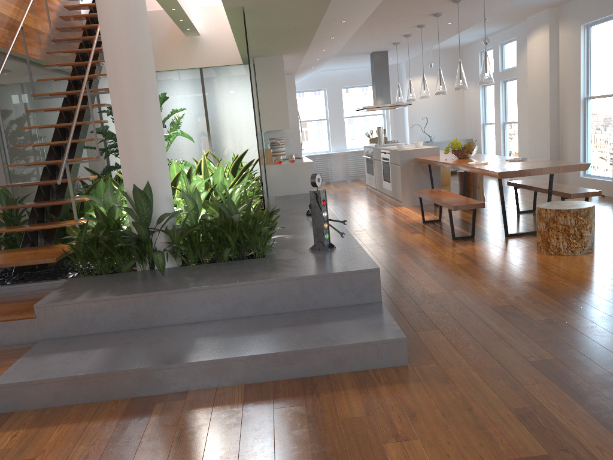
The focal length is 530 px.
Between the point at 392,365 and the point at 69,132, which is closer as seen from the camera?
the point at 392,365

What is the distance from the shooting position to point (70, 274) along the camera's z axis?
3966 mm

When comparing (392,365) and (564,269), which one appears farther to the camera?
(564,269)

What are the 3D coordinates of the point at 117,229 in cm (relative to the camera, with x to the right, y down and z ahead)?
(-135, 0, 378)

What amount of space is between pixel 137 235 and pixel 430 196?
11.3 ft

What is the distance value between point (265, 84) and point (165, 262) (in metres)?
4.31

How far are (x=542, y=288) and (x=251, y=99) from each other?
5.37 meters

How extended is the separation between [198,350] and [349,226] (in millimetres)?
4156

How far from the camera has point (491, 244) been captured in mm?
5152

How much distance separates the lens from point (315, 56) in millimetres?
8183

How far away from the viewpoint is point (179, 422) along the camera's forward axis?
240 cm

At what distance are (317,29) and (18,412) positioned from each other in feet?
14.6

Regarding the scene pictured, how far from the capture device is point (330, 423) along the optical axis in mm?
2279

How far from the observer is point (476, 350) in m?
2.86

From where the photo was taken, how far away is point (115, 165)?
657 cm

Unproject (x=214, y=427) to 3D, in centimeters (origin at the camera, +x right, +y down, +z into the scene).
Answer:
(-41, 87, 233)

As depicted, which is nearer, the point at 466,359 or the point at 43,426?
the point at 43,426

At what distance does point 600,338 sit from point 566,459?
117cm

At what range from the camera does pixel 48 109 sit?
519 centimetres

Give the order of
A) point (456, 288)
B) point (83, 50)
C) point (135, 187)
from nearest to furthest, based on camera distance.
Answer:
point (135, 187)
point (456, 288)
point (83, 50)

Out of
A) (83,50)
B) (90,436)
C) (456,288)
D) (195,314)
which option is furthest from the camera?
(83,50)

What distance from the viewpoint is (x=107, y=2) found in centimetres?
349

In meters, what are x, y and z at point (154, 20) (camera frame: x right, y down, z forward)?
(-2.15, -2.96, 7.51)
